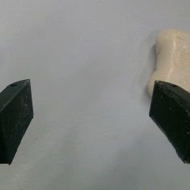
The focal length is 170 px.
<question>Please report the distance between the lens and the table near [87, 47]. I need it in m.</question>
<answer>Maybe 0.220m.</answer>
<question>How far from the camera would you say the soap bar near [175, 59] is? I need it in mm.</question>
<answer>Looks like 192mm.</answer>
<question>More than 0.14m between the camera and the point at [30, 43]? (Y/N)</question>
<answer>Y.</answer>
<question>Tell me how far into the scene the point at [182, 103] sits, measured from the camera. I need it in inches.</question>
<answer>Approximately 3.3in.</answer>
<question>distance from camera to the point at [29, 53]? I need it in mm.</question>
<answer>I'd estimate 212mm.</answer>
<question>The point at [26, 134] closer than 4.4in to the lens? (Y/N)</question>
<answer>N.</answer>
